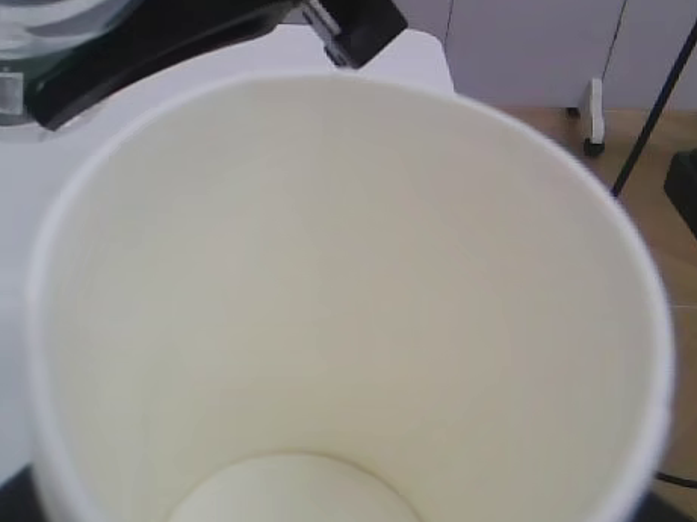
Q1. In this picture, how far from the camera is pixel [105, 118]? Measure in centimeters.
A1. 47.8 centimeters, roughly.

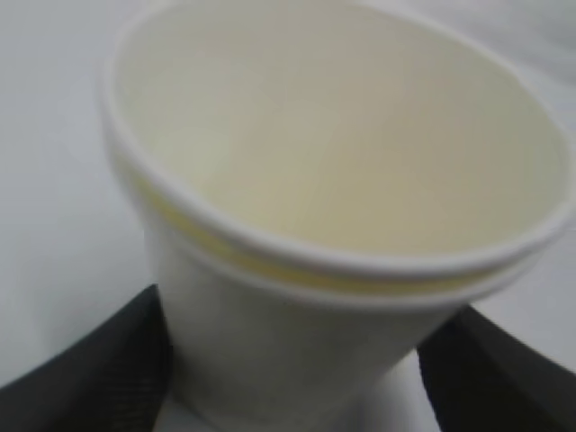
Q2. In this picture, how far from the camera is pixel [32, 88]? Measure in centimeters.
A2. 19.1 centimeters, roughly.

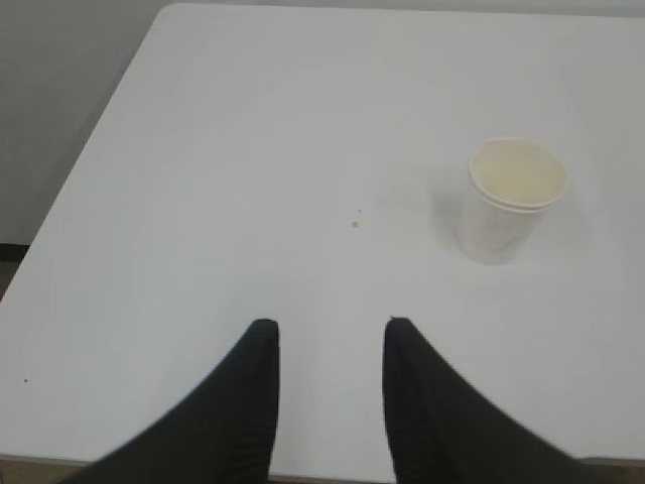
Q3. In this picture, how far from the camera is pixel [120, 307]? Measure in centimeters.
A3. 40.2 centimeters, roughly.

